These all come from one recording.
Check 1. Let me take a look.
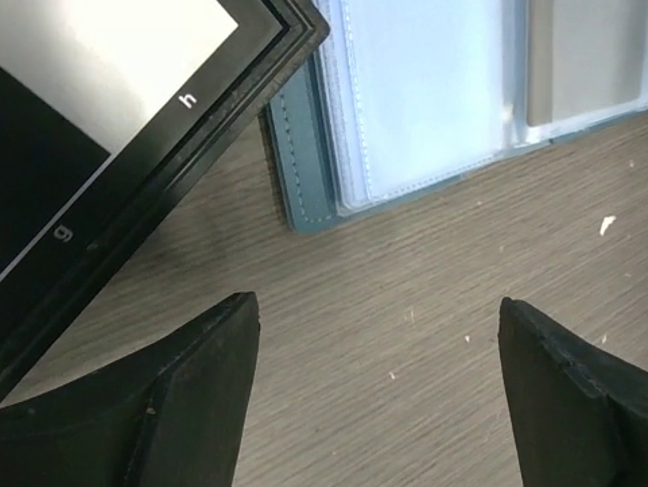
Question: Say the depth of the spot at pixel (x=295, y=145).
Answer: It's roughly 15.1 centimeters from the lens.

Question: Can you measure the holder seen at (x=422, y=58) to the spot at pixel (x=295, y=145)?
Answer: It comes to 4.1 centimeters.

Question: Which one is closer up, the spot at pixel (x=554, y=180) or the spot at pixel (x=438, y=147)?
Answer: The spot at pixel (x=438, y=147).

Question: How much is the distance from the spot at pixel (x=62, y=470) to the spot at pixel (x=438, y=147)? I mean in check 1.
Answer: About 12.9 centimeters, straight-line.

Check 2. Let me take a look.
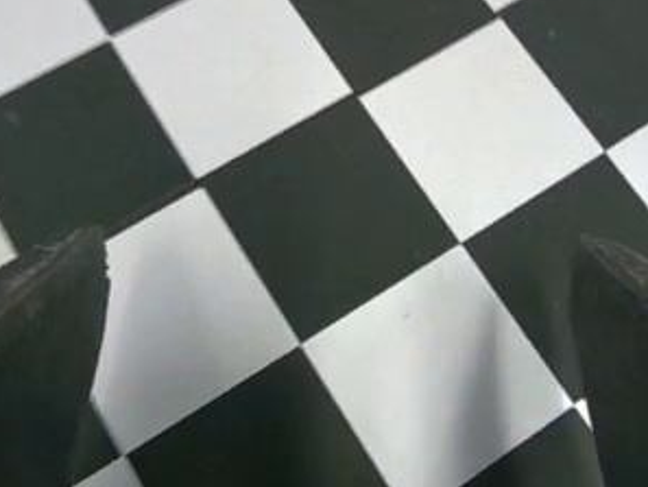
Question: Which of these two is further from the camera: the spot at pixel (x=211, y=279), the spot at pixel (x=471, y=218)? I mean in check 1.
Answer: It would be the spot at pixel (x=471, y=218).

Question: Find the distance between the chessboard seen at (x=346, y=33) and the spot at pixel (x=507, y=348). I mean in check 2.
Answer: They're about 7.0 centimeters apart.

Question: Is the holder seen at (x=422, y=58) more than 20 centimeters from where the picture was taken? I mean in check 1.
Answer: Nope

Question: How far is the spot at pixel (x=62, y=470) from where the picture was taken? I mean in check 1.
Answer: 6.4 centimeters, roughly.

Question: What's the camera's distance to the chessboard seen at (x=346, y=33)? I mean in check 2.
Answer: Maybe 19.0 centimeters.

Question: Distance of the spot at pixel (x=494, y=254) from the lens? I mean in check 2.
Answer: Approximately 17.7 centimeters.

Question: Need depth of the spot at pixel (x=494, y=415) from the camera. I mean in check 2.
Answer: Estimated at 16.9 centimeters.

